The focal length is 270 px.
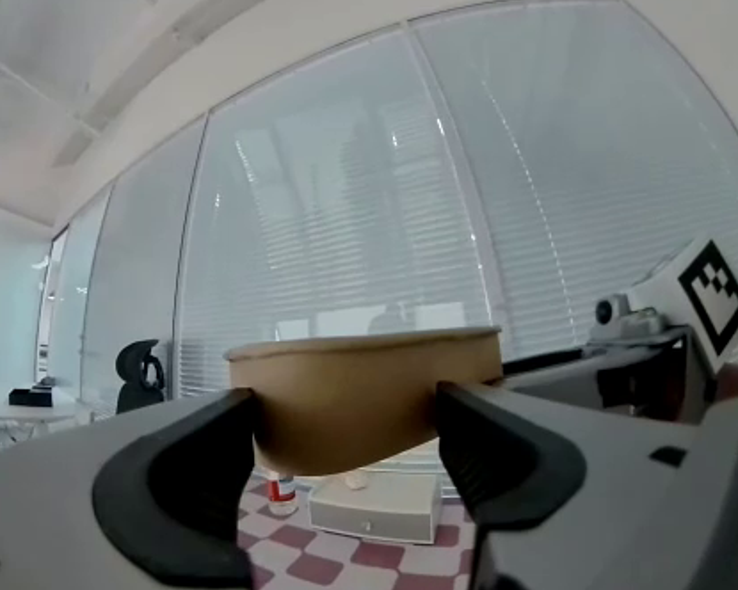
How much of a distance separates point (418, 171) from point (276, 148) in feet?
1.88

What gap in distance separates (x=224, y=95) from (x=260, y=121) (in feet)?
1.47

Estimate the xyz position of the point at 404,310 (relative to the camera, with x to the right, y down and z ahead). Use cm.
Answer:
(9.0, 3.9, 68.0)

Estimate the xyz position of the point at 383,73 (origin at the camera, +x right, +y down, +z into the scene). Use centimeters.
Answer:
(6.8, -82.5, 81.1)

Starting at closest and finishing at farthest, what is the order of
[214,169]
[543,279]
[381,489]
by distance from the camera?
[381,489]
[543,279]
[214,169]

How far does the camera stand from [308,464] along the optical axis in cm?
8.2

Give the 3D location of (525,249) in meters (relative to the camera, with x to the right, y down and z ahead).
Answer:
(0.386, -0.104, 0.609)

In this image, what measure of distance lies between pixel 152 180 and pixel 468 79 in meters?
1.67

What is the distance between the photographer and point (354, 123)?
810mm

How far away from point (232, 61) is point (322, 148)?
1182 mm

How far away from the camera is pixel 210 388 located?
0.83m

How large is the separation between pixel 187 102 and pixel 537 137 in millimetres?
1902

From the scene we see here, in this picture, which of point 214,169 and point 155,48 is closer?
point 214,169

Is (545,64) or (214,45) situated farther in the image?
(214,45)

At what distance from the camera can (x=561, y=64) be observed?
617 mm

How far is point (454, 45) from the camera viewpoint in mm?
742

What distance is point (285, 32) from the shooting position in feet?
3.44

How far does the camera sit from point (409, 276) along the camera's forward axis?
27.02 inches

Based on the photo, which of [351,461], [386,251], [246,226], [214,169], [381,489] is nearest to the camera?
[351,461]

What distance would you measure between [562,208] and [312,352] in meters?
0.76

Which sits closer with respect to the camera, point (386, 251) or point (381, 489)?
point (381, 489)

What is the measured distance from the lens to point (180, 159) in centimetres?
111.1

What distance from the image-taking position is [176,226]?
1007mm
